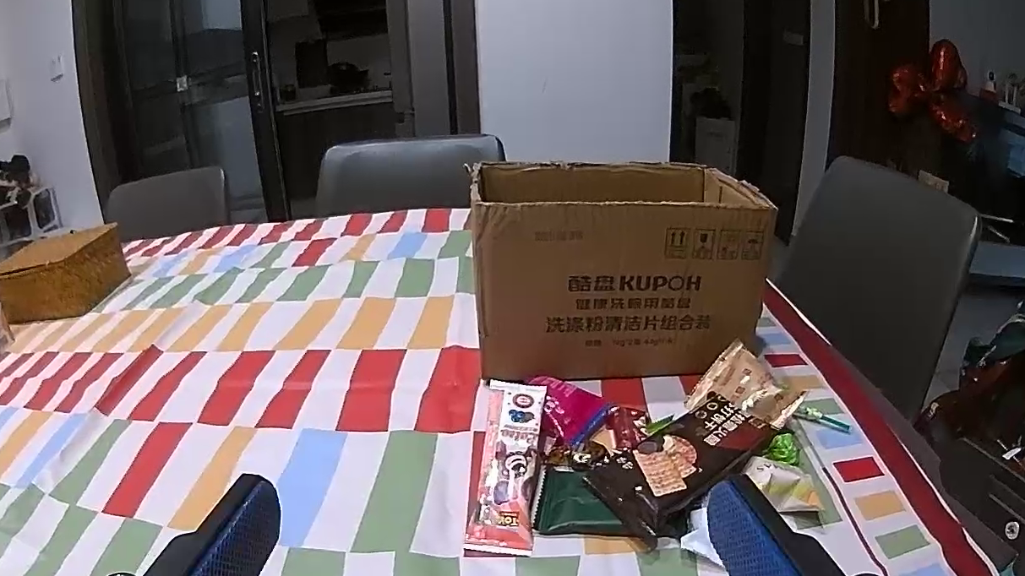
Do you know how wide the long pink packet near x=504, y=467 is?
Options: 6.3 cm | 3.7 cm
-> 3.7 cm
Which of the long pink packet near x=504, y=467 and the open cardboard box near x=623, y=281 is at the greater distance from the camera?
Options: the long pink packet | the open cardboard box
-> the open cardboard box
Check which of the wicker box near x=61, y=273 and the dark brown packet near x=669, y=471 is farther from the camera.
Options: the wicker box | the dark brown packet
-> the wicker box
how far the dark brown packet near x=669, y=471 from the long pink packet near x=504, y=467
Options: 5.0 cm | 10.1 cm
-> 10.1 cm
